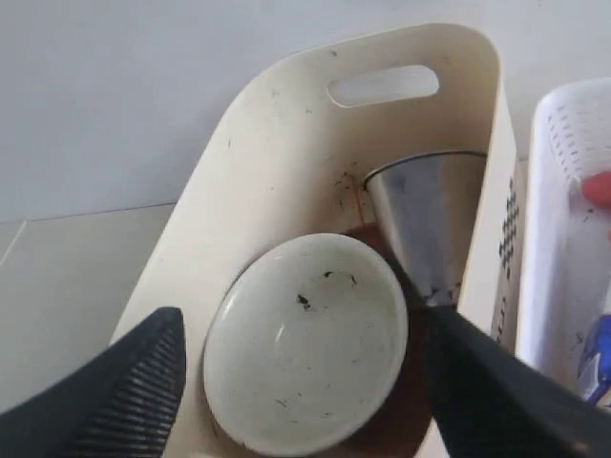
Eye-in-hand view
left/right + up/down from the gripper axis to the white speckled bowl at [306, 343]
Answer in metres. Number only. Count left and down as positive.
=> [-0.004, 0.117]
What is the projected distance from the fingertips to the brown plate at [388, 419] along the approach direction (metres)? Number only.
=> 0.096
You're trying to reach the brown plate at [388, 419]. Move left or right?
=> right
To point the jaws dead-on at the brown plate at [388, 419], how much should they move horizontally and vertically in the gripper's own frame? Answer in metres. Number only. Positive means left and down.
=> [-0.047, 0.121]
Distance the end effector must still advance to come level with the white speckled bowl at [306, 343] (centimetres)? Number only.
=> 15.7
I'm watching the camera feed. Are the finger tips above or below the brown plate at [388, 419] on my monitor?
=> Above.
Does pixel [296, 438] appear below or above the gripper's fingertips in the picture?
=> Below.
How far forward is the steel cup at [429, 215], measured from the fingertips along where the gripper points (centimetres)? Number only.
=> 13.9
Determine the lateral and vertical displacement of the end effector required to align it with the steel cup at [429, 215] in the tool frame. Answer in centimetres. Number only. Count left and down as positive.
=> [-7.1, 2.0]
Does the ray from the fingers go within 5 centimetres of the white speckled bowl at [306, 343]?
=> No.
